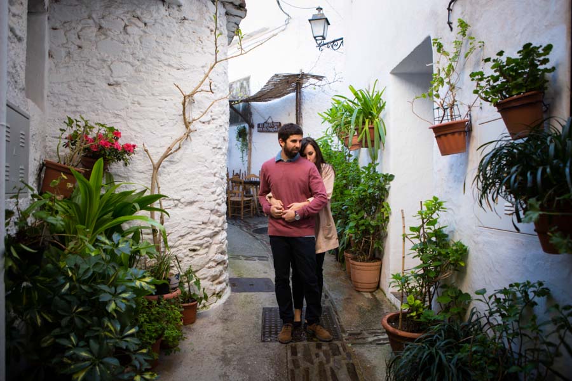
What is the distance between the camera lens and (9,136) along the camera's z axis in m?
2.17

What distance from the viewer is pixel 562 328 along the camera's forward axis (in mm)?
1420

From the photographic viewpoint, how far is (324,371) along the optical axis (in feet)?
8.50

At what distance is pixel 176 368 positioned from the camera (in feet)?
8.60

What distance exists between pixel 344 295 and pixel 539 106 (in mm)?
2937

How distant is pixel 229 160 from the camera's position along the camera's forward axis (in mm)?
11594

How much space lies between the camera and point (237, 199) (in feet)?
30.4

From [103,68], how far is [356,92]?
2571 mm

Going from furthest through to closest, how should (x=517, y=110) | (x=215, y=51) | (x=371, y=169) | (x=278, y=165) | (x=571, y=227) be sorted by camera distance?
1. (x=371, y=169)
2. (x=215, y=51)
3. (x=278, y=165)
4. (x=517, y=110)
5. (x=571, y=227)

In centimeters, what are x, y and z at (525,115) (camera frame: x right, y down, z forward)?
(106, -33, 168)

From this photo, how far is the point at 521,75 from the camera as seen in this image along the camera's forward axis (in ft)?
5.55

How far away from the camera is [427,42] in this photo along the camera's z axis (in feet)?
10.6

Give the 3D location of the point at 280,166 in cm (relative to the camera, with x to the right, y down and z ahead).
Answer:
(-4, -20, 306)

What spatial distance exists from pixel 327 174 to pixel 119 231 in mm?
1748

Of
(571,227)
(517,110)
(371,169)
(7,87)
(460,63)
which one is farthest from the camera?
(371,169)

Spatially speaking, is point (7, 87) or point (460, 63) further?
point (460, 63)

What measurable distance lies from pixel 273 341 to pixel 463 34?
2.61m

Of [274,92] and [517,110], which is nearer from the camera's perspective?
[517,110]

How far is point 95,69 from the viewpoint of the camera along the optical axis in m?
3.34

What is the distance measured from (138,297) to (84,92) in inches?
81.8

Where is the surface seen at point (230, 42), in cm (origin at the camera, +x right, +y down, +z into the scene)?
(-65, -174, 444)

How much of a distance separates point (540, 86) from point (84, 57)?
340 cm

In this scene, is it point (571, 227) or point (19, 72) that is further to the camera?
point (19, 72)
